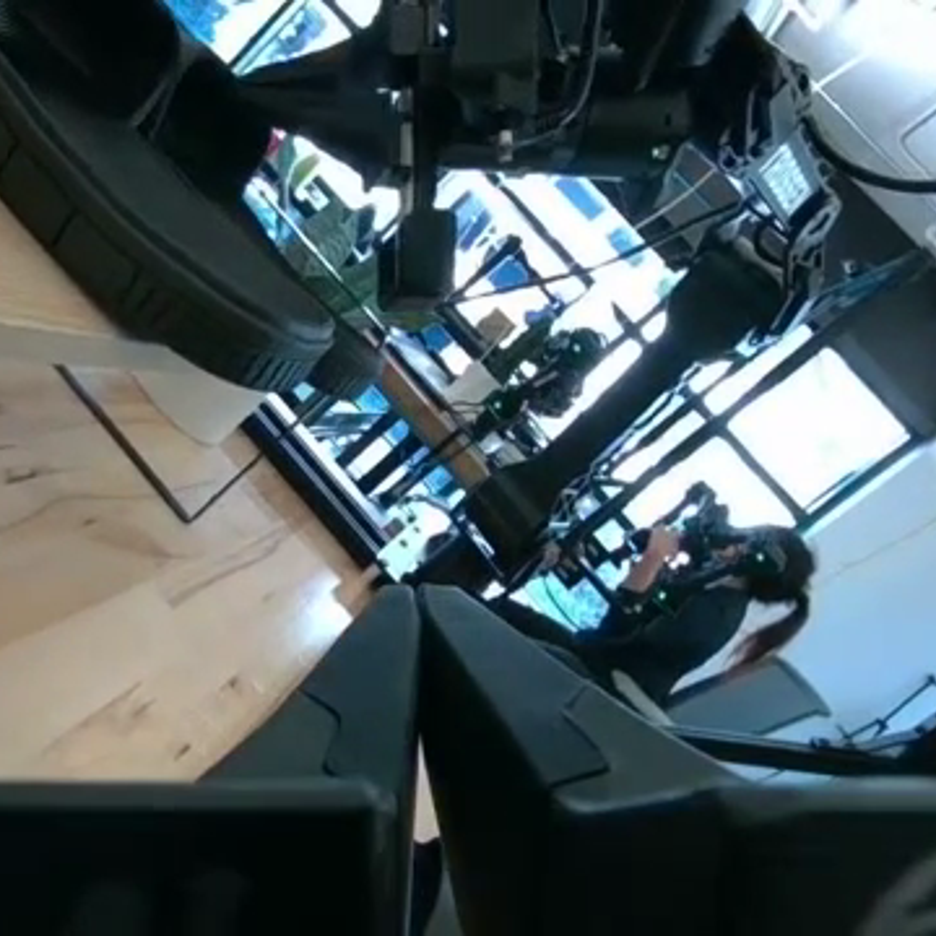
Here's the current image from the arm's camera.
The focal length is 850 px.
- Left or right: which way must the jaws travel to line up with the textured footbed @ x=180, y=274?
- Left, that's it.
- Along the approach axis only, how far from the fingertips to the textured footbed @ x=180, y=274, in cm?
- Estimated 14.4cm.
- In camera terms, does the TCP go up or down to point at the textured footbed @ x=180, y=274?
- Up.
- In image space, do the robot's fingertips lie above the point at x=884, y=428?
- No.
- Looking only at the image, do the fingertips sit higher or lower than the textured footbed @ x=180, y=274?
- In the image, the fingertips appear lower than the textured footbed @ x=180, y=274.
